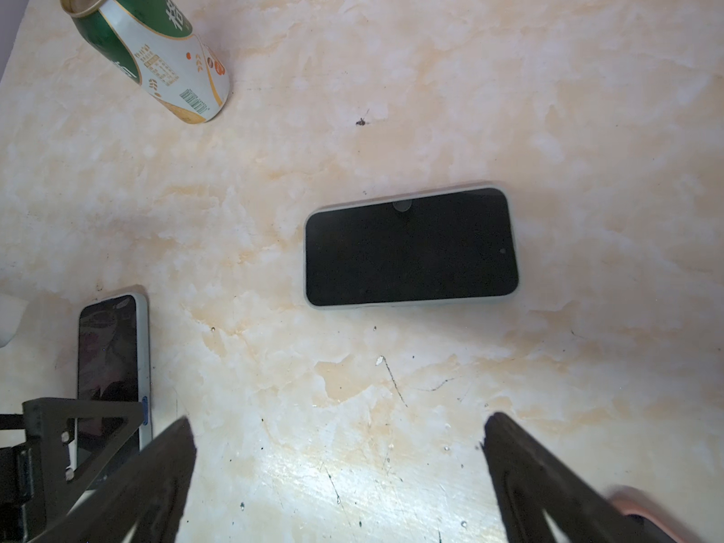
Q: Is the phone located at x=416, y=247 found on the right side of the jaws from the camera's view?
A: Yes
